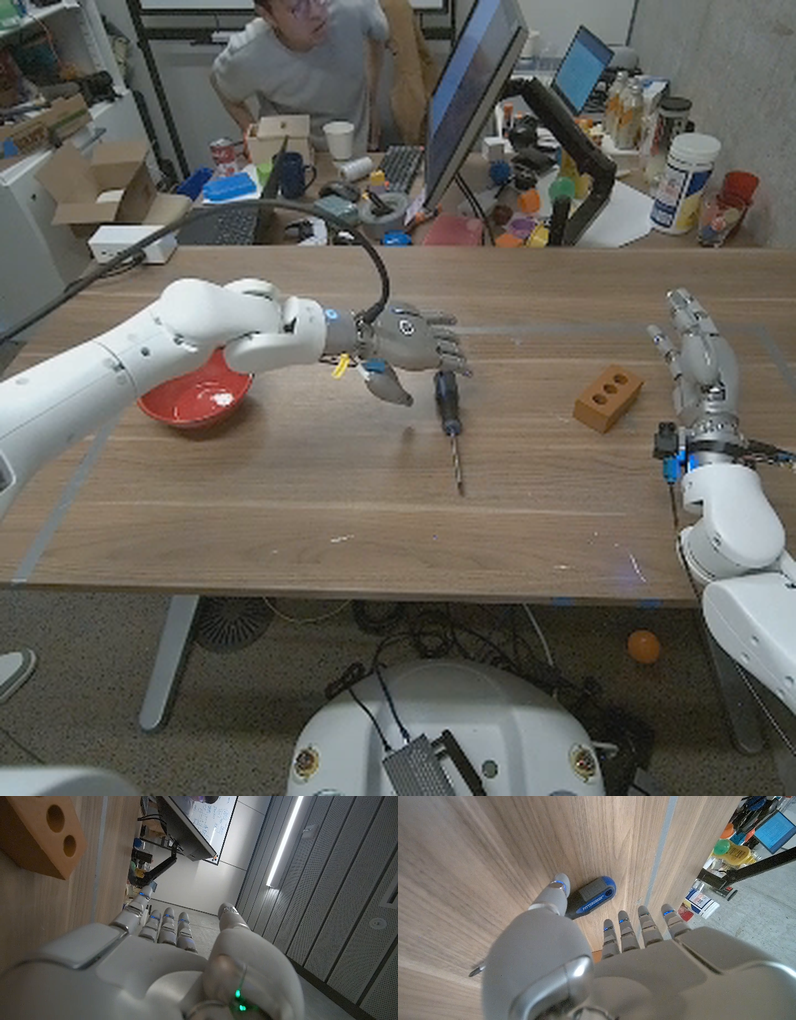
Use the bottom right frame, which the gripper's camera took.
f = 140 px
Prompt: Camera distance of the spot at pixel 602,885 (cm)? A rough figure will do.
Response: Approximately 19 cm.

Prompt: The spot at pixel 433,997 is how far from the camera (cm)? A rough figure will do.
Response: Approximately 17 cm.

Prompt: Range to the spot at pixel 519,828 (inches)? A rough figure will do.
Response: Approximately 5 in.

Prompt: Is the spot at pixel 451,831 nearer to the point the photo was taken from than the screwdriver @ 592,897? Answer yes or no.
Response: Yes.

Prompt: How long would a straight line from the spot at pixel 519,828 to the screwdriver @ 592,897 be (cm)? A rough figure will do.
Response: Approximately 10 cm.

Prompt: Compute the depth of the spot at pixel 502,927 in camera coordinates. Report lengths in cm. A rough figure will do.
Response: Approximately 16 cm.

